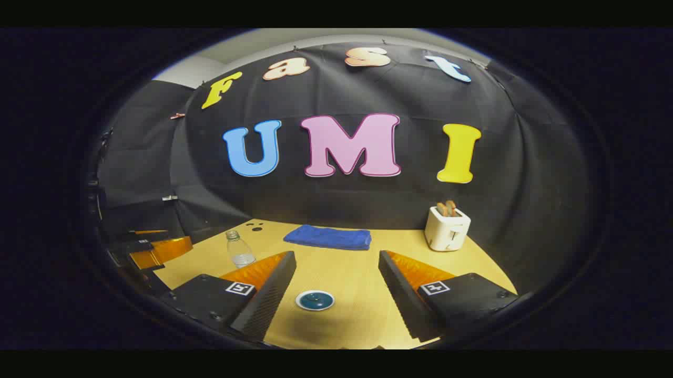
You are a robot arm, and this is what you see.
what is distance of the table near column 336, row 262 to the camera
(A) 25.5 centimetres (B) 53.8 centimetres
B
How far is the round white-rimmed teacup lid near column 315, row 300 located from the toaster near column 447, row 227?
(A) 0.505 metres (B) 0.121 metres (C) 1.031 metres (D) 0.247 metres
A
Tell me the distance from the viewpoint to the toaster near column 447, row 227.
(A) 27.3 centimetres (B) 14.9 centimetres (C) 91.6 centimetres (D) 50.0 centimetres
D
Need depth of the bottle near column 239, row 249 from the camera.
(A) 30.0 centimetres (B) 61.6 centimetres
A
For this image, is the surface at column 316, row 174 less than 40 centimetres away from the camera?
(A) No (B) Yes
A
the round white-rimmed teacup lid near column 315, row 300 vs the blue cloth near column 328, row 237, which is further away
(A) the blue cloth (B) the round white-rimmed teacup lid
A
